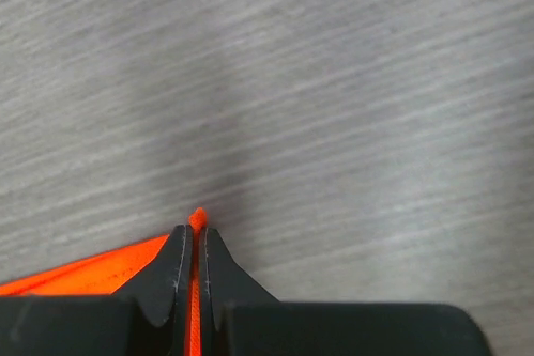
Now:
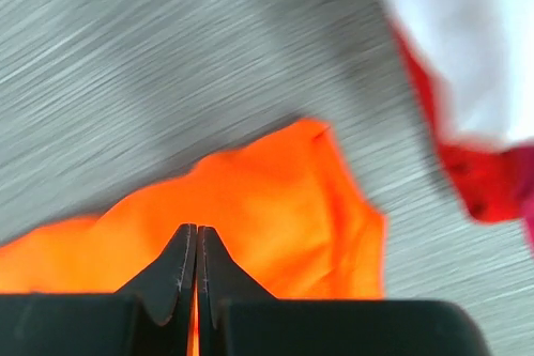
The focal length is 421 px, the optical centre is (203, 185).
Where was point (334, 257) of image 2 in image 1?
out of view
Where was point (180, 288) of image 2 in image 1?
on the gripper
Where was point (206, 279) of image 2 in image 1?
on the gripper
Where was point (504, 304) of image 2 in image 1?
out of view
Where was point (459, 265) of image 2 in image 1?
out of view
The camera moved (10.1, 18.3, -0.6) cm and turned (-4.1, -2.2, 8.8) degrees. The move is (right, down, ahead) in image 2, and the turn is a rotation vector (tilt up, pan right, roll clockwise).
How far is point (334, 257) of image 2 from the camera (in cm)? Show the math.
In image 1: out of view, so can't triangulate
Estimated depth ≈ 17.9 cm
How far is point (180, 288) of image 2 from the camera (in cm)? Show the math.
In image 1: it moves with the camera, so can't triangulate
Estimated depth ≈ 8.9 cm
